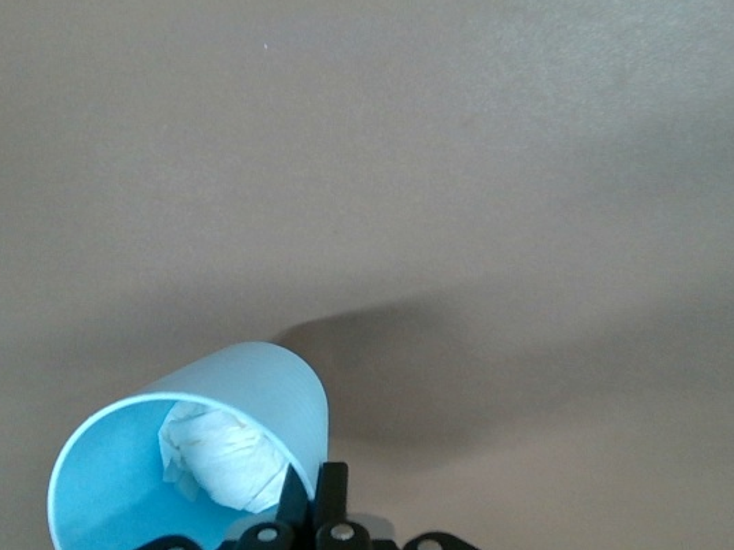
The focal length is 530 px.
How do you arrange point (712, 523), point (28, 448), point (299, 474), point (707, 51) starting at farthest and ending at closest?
point (28, 448) > point (712, 523) > point (707, 51) > point (299, 474)

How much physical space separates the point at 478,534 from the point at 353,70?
21.8 cm

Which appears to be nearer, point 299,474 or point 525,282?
point 299,474

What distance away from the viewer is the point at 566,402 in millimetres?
234

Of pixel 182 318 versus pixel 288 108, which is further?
pixel 182 318

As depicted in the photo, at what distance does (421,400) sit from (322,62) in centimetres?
15.2

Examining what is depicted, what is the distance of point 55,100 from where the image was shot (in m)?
0.233

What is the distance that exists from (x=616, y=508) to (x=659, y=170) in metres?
0.151

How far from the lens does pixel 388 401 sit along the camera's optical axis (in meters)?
0.242

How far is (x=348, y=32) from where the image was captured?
21.7cm

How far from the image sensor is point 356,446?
247mm

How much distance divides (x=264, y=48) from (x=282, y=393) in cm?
14.4

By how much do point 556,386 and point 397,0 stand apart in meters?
0.174

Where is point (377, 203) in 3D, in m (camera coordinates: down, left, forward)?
(-0.030, -0.004, 0.227)

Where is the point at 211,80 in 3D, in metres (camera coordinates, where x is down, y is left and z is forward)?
(-0.083, 0.066, 0.225)

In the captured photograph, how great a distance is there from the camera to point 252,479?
188mm

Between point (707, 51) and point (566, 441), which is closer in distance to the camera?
point (707, 51)

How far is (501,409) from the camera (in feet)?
0.779

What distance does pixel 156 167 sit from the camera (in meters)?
0.234

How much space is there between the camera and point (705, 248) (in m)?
0.218

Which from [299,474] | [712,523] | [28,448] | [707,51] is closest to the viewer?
[299,474]

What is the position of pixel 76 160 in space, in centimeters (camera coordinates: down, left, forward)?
(-5.2, 13.2, 23.7)

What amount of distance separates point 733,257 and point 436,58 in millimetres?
145
